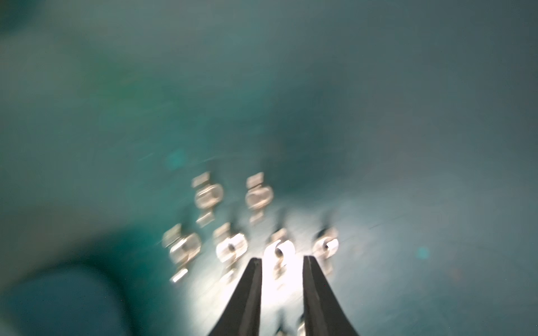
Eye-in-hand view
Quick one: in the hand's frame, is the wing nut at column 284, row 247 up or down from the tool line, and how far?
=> down: 1.5 inches
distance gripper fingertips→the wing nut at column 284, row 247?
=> about 2.5 inches
